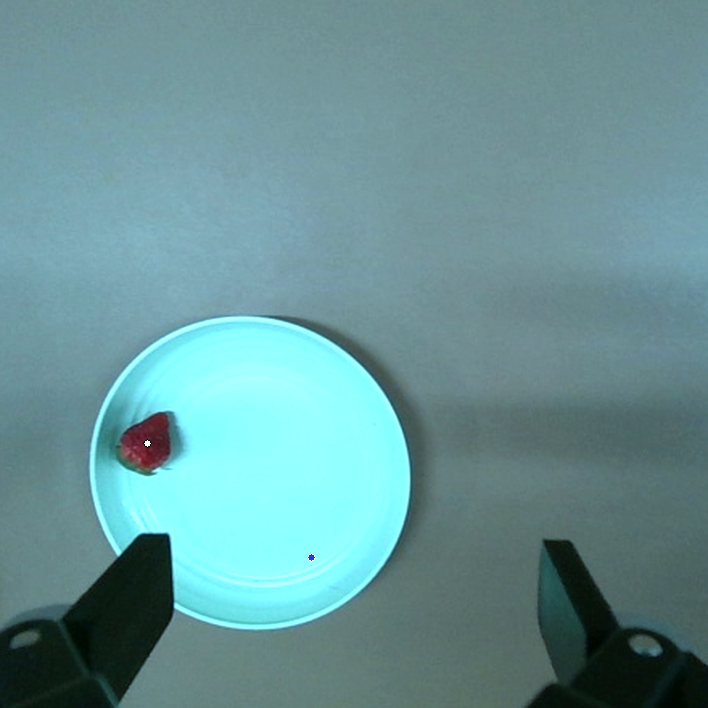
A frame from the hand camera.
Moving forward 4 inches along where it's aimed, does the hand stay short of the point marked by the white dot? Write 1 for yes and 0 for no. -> 1
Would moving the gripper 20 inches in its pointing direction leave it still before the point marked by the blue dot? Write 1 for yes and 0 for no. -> 0
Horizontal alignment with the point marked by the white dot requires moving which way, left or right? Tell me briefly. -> The answer is left.
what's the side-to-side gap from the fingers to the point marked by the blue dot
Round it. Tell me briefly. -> Looks like 2 inches to the left.
